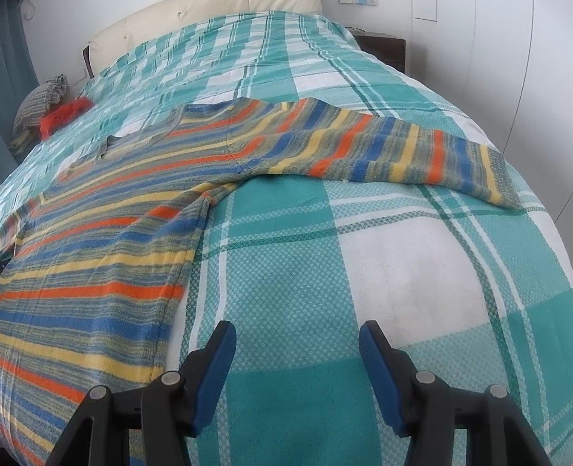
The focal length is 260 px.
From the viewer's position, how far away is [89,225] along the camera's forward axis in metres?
0.217

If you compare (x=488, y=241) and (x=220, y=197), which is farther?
(x=220, y=197)

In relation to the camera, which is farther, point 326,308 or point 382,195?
point 382,195

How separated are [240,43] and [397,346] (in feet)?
4.286

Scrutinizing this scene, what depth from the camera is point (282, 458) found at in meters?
0.086

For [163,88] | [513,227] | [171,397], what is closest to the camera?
[171,397]

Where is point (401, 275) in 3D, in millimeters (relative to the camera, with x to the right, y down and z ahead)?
(65, 23, 137)

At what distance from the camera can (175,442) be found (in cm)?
4.3

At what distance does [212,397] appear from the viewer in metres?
0.073

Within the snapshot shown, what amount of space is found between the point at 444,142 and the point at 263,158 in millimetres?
180

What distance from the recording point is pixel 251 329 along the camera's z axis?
13.1 cm

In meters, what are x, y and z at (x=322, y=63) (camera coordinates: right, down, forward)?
(0.067, -0.336, 0.434)

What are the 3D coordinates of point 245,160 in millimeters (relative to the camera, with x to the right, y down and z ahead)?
(-38, -66, 232)

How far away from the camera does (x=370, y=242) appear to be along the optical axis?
0.156 meters

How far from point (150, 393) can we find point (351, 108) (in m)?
0.320

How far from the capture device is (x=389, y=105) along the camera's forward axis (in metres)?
0.277

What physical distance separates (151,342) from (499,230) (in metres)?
0.244

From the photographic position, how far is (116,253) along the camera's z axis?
0.566 feet

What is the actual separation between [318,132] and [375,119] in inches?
2.76

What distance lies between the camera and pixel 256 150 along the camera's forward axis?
0.794 ft

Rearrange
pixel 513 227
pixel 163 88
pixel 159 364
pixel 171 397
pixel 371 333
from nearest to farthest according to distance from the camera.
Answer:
1. pixel 171 397
2. pixel 371 333
3. pixel 159 364
4. pixel 513 227
5. pixel 163 88

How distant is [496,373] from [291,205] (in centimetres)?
17.1

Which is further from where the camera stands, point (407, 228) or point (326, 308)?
point (407, 228)
